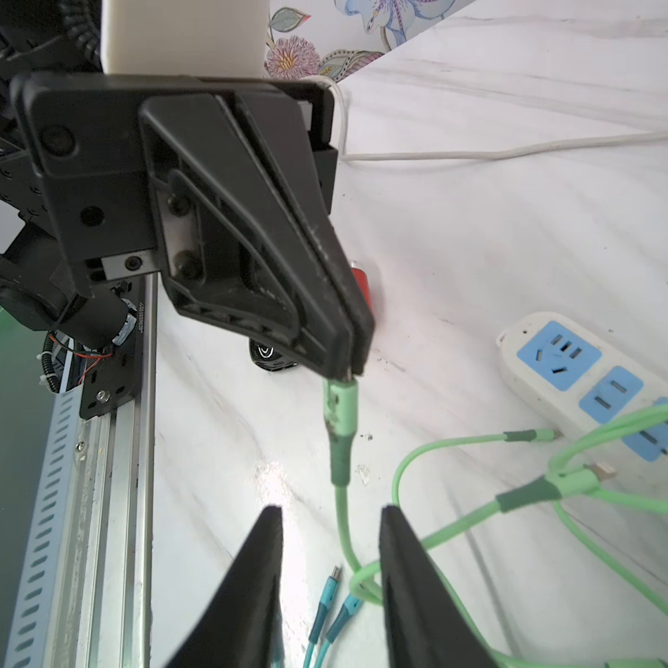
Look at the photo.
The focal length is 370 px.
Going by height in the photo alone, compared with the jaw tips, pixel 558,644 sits lower.
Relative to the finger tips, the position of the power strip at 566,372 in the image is higher.
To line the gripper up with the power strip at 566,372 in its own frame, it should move 14.0 centimeters to the right and 3.7 centimeters down.
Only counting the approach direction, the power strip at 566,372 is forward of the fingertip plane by 12.5 centimeters.
